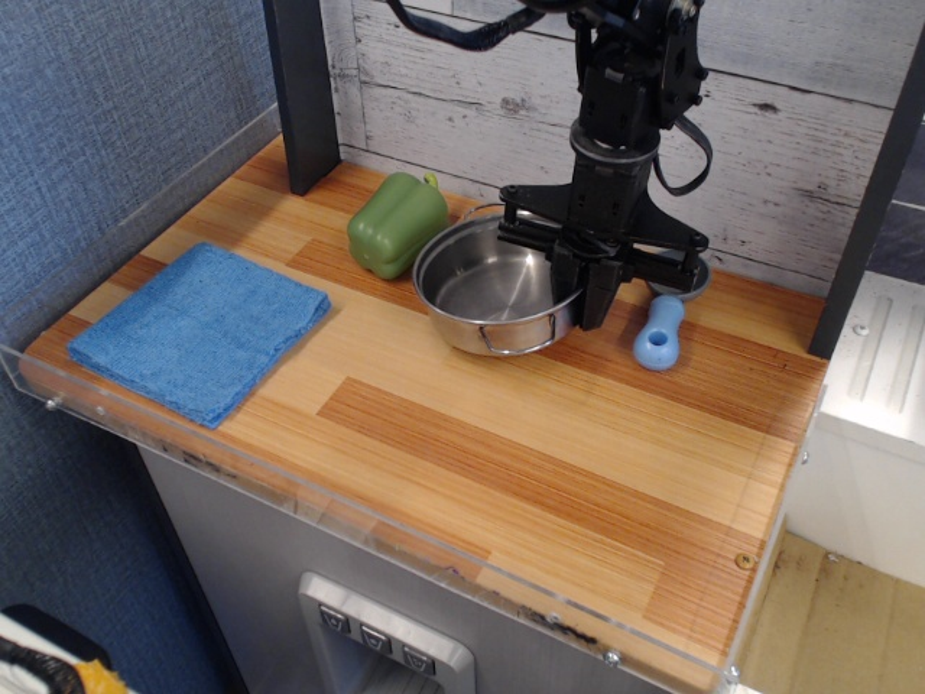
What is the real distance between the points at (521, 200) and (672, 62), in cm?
10.8
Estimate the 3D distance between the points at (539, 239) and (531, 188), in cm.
2.6
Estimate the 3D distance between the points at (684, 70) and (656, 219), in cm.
8.2
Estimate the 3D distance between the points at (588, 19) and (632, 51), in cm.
5.2
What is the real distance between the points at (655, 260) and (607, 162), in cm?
7.0
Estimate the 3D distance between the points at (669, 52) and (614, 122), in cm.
4.1
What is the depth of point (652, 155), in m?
0.387
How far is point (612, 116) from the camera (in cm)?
37.7
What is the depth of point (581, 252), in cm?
44.1
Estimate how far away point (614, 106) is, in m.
0.373
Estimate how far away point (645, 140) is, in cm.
38.9
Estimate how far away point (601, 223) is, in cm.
41.6
